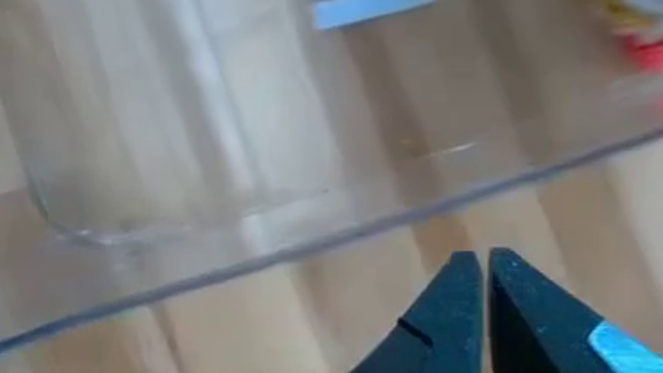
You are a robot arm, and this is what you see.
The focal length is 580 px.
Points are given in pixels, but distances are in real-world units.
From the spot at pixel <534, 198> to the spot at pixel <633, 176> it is 0.036 m.
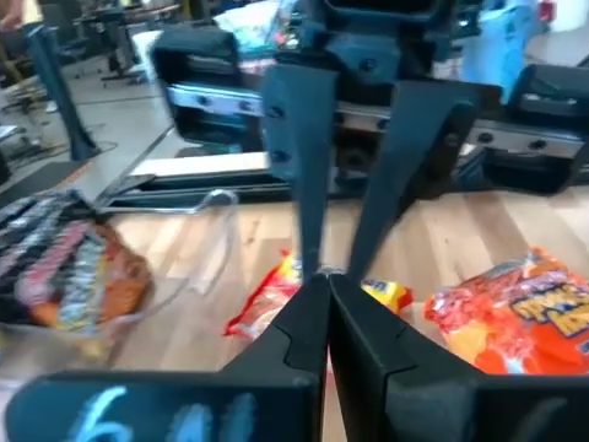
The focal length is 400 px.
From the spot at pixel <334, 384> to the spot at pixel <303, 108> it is 0.238 m.
